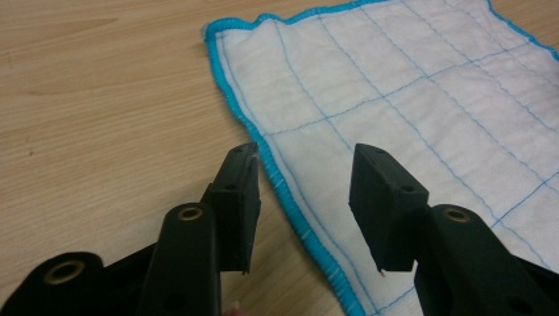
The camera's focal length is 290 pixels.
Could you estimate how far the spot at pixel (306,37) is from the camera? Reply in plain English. Relative to the camera, the spot at pixel (306,37) sits at a depth of 20.7 cm.
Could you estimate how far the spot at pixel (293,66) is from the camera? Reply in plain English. Relative to the camera, the spot at pixel (293,66) sits at a depth of 18.9 cm.
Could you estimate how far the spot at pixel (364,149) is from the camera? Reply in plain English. Relative to the camera, the spot at pixel (364,149) sits at a depth of 9.6 cm.
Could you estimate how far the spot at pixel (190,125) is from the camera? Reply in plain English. Relative to the camera, the spot at pixel (190,125) sits at a depth of 15.4 cm.
